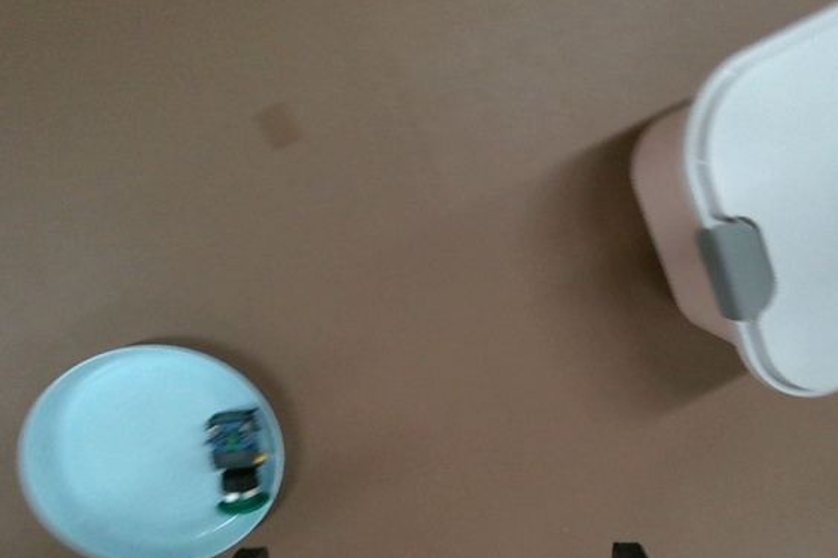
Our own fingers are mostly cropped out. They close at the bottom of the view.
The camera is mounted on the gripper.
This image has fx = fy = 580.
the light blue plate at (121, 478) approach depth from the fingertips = 28.8cm
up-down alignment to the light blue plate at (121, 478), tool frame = down 7.7cm
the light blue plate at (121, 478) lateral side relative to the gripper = left
